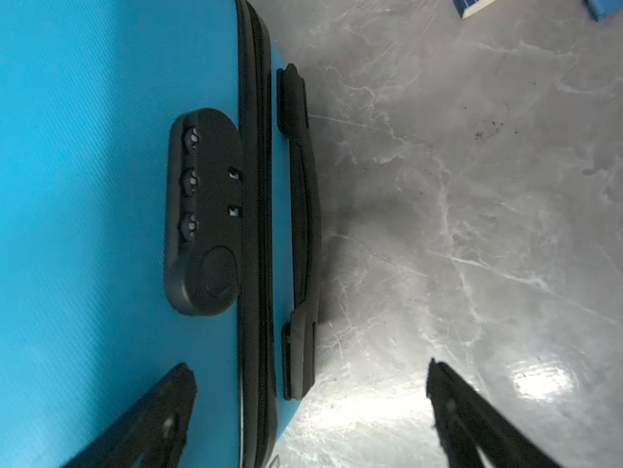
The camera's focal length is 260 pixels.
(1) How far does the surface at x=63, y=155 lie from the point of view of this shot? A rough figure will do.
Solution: Around 0.08 m.
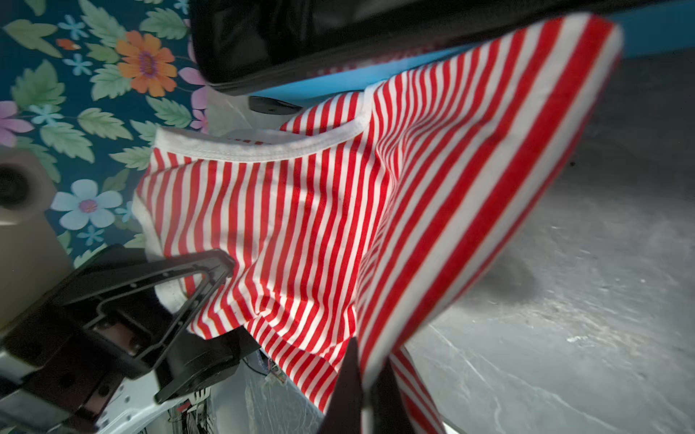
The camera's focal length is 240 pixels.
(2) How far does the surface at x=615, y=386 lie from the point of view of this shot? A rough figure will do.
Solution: Around 0.16 m.
